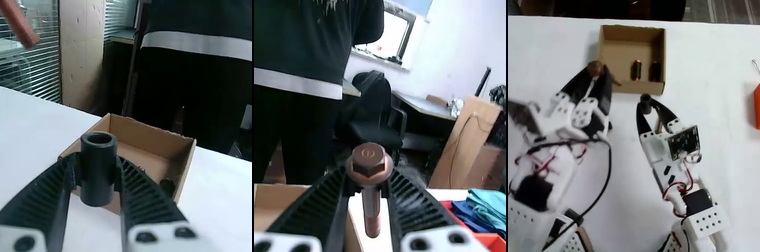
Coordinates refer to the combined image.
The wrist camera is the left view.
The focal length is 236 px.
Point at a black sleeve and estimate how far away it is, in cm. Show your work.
Position in the image: (98, 168)
Edges: (98, 132), (98, 206)
Span in the image = 206 - 132 = 74 px
True span ≈ 4.2 cm
Depth = focal length * true span / span in the image = 236 * 4.2 / 74 = 13.4 cm
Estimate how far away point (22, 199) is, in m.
0.095
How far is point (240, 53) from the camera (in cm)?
65.2
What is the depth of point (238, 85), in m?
0.698
